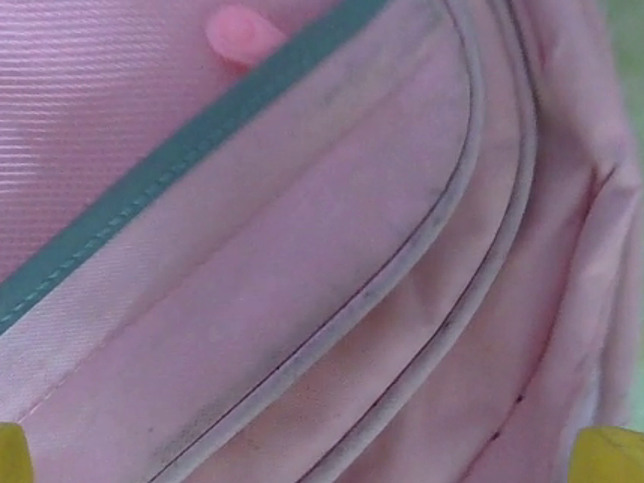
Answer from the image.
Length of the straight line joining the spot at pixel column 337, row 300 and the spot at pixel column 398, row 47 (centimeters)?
~6.1 centimeters
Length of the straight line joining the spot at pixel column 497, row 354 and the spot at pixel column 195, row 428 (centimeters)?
~8.0 centimeters
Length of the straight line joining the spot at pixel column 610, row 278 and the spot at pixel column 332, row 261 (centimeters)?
~7.1 centimeters
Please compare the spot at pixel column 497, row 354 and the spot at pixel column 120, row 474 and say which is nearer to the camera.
Pretty sure it's the spot at pixel column 120, row 474.
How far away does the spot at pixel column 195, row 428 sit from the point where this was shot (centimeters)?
The spot at pixel column 195, row 428 sits about 13.2 centimeters away.
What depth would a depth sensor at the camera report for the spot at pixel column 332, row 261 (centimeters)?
About 13.6 centimeters from the camera.
